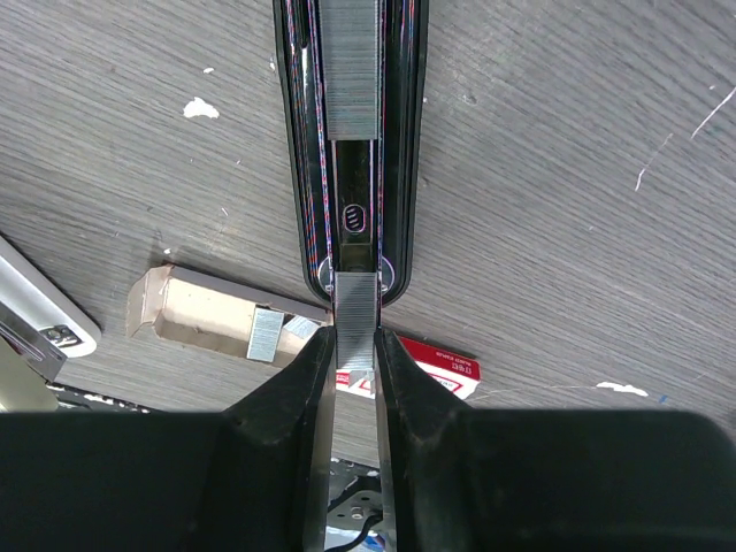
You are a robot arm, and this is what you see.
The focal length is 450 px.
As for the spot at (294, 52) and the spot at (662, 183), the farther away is the spot at (662, 183).
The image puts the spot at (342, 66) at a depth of 10.1 cm.
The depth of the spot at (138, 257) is 17.9 cm.
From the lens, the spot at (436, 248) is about 17.3 cm away.
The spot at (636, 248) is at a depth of 17.0 cm.
